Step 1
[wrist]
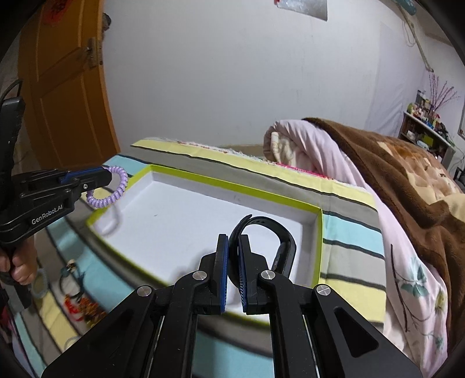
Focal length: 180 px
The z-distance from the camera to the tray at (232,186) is 24.6 cm.
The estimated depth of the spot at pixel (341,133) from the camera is 47.4 cm.
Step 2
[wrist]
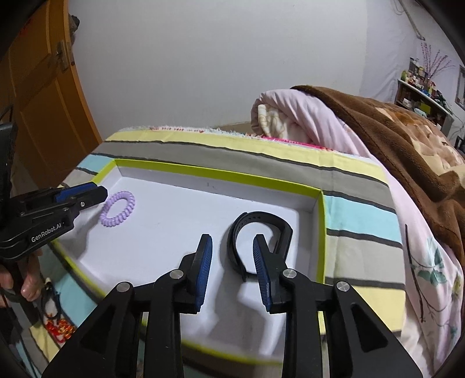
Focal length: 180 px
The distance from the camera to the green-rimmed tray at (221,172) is 18.3 cm.
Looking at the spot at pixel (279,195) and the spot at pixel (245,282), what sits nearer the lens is the spot at pixel (245,282).
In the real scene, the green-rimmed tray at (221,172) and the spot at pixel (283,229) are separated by 8.5 cm, point to point.
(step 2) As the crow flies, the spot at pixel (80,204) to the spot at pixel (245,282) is 17.2 cm.
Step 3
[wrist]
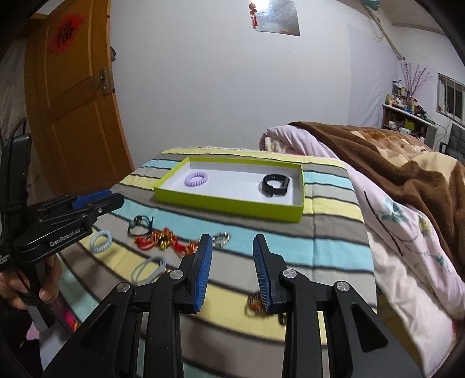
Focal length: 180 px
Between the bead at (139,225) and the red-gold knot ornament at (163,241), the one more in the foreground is the red-gold knot ornament.
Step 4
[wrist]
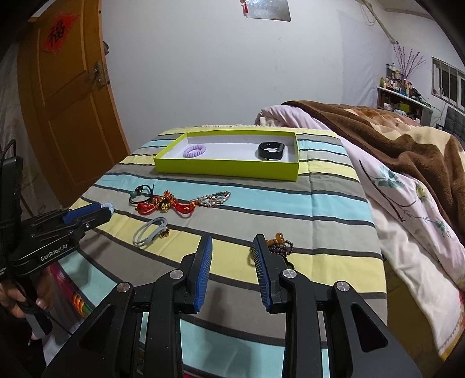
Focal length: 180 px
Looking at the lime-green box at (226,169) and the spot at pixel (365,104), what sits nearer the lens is the lime-green box at (226,169).
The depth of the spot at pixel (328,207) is 22.3 cm.
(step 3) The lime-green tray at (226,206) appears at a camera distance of 29.1 cm.
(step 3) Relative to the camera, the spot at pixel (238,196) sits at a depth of 33.6 cm.
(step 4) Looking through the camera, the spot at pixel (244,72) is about 114.8 cm away.
